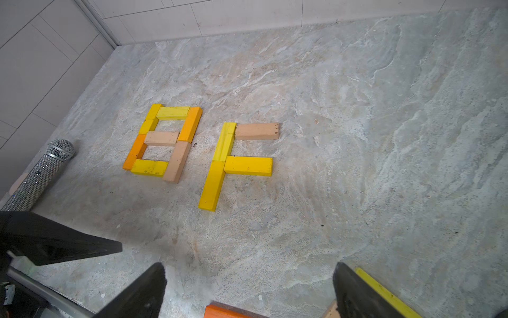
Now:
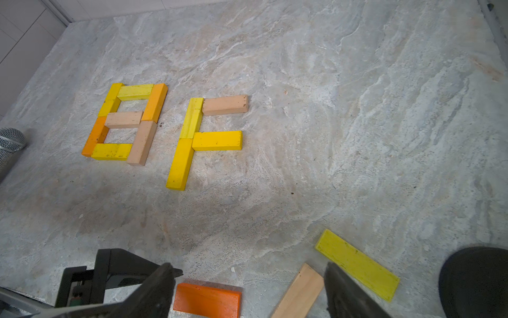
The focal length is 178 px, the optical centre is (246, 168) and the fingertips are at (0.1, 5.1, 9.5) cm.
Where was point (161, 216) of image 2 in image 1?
[192, 235]
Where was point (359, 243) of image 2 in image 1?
[394, 286]
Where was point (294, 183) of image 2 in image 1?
[324, 215]
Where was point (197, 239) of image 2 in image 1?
[225, 262]
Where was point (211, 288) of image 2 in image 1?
[238, 314]
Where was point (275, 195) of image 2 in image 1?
[304, 226]
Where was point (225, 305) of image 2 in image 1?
out of view
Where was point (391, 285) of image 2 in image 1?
out of view
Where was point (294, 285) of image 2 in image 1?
out of view
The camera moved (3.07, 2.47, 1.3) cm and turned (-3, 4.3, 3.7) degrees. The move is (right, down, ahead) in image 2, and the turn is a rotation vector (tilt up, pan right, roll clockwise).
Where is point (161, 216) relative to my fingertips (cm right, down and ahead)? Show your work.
Match in image 1: (192, 235)
Lens distortion: small
Without the rotation = (192, 235) rotated by (3, -4.3, -3.7) degrees = (182, 230)
Shift in x = 182 - 161 = 21 px
Pixels from centre = 182 - 246 = -64 px
Depth = (focal length × move right - pixels from centre × move ahead) / shift = (178 × 3.07 - (-64) × 1.3) / 21 = (546.46 - (-83.2)) / 21 = 629.66 / 21 = 30.0 cm
Right of the camera ≈ -14.3 cm
Down from the camera ≈ 7.5 cm
Offset = (right, down, depth) - fingertips = (-14.3, 7.5, 30.0) - (0.1, 5.1, 9.5) = (-14.4, 2.4, 20.5) cm
Would the fingertips close on that exact spot? no
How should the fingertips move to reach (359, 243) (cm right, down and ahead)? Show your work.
Match in image 1: (394, 286)
Lens distortion: small
Without the rotation = (394, 286) rotated by (3, -4.3, -3.7) degrees = (375, 258)
Shift in x = 375 - 359 = 16 px
Pixels from centre = 375 - 246 = 129 px
Depth = (focal length × move right - pixels from centre × move ahead) / shift = (178 × 3.07 - 129 × 1.3) / 16 = (546.46 - 167.7) / 16 = 378.76 / 16 = 23.7 cm
Right of the camera ≈ 15.2 cm
Down from the camera ≈ 9.2 cm
Offset = (right, down, depth) - fingertips = (15.2, 9.2, 23.7) - (0.1, 5.1, 9.5) = (15.1, 4.1, 14.2) cm
Would the fingertips close on that exact spot? no
